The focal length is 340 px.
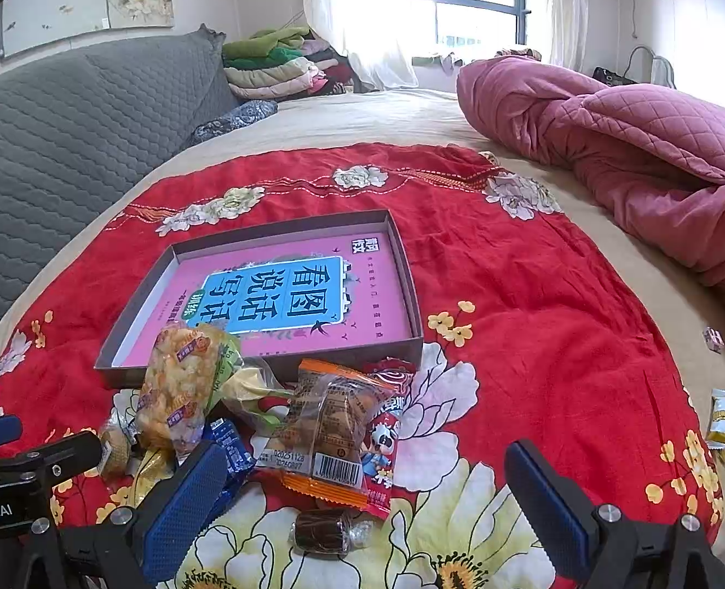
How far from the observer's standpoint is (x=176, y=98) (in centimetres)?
106.6

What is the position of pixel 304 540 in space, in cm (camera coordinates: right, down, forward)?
(-3.2, 13.0, 14.3)

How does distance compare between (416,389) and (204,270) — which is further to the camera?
(204,270)

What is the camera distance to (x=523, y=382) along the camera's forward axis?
22.1 cm

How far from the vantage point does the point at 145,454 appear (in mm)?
197

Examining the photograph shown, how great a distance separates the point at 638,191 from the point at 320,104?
1.350 m

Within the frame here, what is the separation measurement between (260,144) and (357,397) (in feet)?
2.907

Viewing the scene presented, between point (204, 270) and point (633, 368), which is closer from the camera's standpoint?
point (633, 368)

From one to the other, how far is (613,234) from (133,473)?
0.680 meters

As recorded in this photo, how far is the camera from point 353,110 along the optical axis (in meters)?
1.143

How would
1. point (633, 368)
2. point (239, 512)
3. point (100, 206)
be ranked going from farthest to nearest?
point (100, 206), point (633, 368), point (239, 512)

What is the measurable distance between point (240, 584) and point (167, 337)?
17.2 cm

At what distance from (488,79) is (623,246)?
0.504 m

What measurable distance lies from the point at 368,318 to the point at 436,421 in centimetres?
11.6

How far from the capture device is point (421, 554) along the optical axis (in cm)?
14.2

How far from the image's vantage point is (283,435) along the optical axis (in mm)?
177

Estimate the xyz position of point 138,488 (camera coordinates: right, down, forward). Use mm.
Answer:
(-154, 124, 162)

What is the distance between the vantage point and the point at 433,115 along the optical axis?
40.24 inches

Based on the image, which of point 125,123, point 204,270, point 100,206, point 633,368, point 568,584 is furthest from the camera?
point 125,123

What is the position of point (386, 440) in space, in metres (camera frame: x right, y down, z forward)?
(0.014, 0.088, 0.189)

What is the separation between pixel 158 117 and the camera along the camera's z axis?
97.2 centimetres

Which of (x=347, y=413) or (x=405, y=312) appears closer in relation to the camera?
(x=347, y=413)

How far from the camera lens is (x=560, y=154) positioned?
619mm
